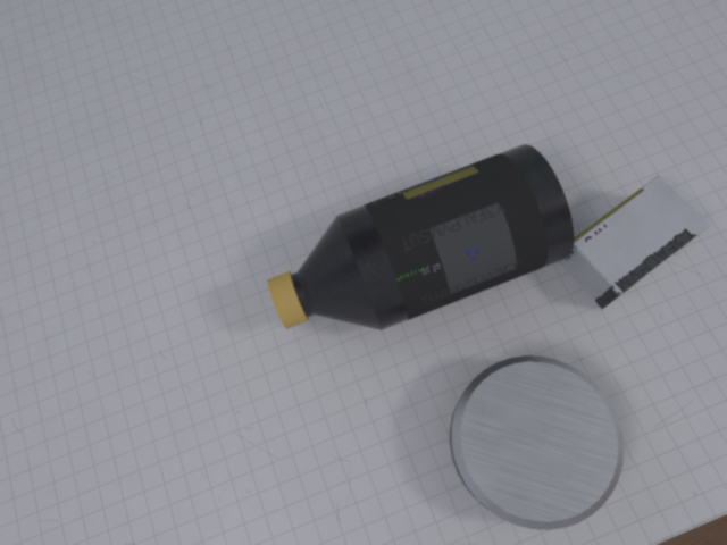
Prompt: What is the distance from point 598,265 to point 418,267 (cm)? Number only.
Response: 10.3

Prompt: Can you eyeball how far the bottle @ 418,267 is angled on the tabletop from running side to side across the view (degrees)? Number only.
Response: 21

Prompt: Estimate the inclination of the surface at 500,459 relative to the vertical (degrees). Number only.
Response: 90

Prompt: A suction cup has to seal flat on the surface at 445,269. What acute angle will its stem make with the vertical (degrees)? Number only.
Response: 44

